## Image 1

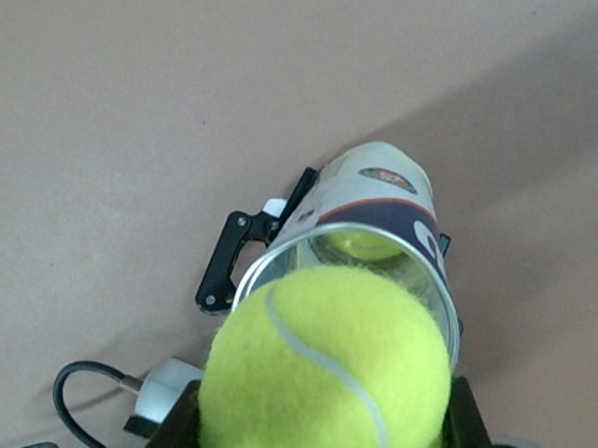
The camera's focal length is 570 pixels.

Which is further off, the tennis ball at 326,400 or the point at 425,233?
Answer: The point at 425,233.
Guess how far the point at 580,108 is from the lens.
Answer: Approximately 0.342 m.
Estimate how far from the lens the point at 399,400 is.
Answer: Approximately 0.122 m.
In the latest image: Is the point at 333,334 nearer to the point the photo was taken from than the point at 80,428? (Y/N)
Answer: Y.
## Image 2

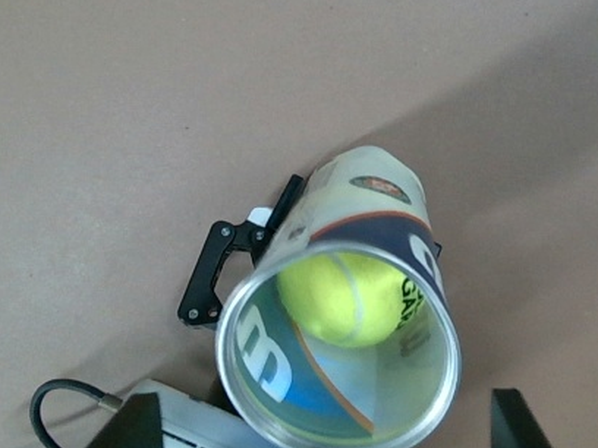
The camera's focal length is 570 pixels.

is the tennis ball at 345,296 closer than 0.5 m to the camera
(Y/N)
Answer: Y.
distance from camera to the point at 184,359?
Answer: Approximately 0.424 m.
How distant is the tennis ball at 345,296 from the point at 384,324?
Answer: Approximately 0.022 m.
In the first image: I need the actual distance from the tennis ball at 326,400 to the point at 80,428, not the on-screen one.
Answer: Approximately 0.408 m.
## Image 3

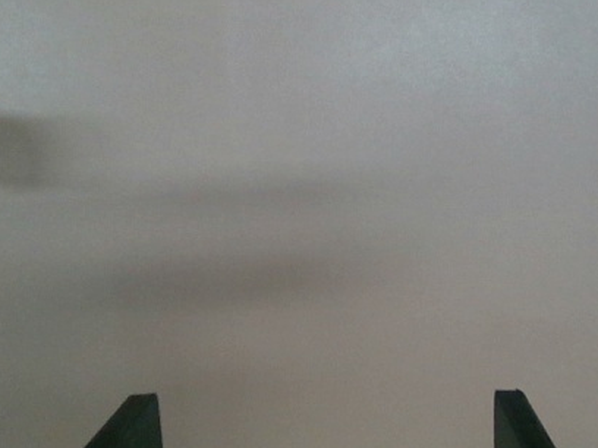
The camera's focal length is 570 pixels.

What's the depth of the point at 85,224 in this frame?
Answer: Approximately 0.658 m.
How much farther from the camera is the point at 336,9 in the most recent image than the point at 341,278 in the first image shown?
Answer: 0.438 m.
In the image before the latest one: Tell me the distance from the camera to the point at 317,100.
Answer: Approximately 0.358 m.
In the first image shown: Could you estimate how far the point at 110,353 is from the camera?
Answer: Approximately 0.449 m.
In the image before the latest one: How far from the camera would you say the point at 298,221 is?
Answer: Approximately 0.241 m.
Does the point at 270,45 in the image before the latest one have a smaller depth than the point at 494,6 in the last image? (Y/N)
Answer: Y.
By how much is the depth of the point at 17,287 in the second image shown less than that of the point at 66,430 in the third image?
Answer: 0.290 m.
